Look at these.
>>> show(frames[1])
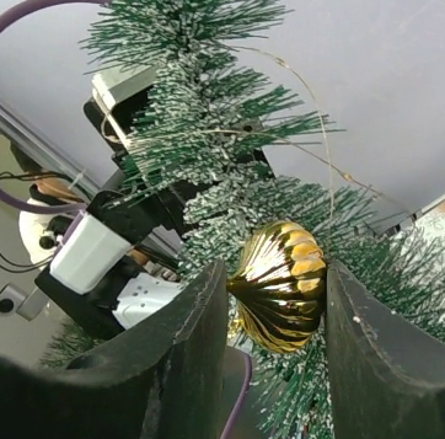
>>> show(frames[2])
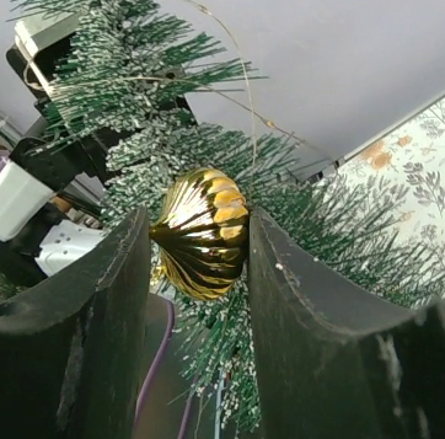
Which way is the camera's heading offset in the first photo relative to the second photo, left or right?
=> Left
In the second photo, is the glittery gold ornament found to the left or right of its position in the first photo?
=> Left
